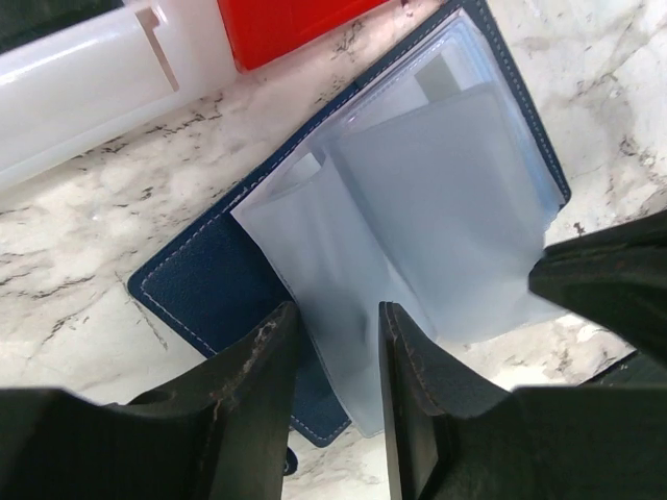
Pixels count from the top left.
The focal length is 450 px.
When the spot at (601,281) and the spot at (221,371) are compared by distance to the camera, the closer is the spot at (221,371).
Comparing the spot at (434,464) and the spot at (54,197), the more distant object is the spot at (54,197).
From where the picture was taken, the spot at (619,104) is about 20.3 cm away.
